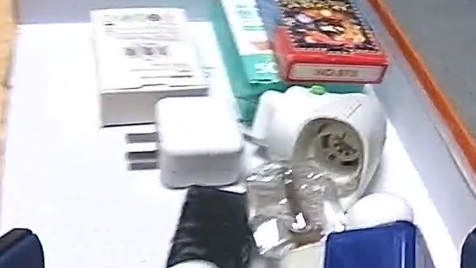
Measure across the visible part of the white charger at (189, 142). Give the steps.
Actual size ≈ 4.2 cm
Edge pixels: (157, 144), (245, 140)
Size in pixels = sqrt((245 - 157)^2 + (144 - 140)^2) = 88 px
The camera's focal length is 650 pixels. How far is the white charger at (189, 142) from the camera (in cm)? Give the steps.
Depth = focal length * actual size / size in pixels = 650 * 4.2 / 88 = 31.0 cm
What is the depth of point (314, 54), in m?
0.347
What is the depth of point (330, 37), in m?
0.361
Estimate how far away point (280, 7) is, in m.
0.376
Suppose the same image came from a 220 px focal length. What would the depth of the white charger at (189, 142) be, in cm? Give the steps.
Depth = focal length * actual size / size in pixels = 220 * 4.2 / 88 = 10.5 cm
